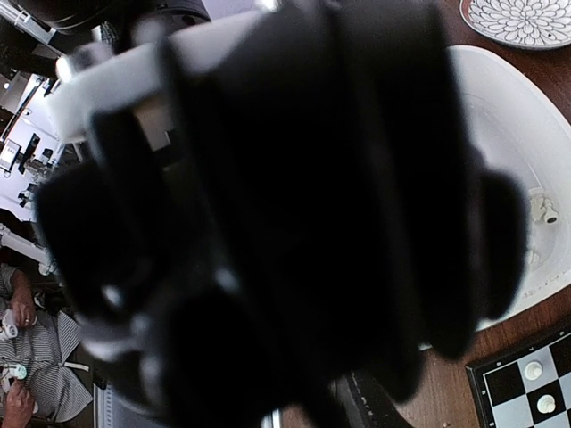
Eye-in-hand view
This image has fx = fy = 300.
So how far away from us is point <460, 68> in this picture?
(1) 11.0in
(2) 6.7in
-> (1) 11.0in
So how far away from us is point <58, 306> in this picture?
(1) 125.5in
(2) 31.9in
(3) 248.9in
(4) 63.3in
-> (2) 31.9in
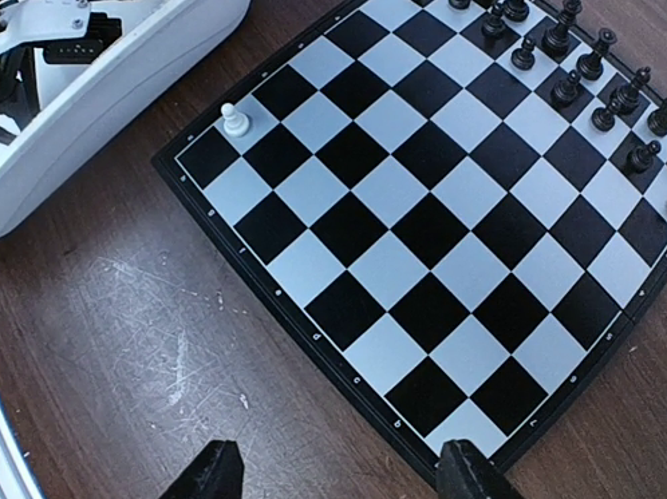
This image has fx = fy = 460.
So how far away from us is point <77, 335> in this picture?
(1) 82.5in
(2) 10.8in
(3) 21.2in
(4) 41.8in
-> (2) 10.8in
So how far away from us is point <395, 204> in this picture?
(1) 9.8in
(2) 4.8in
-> (1) 9.8in
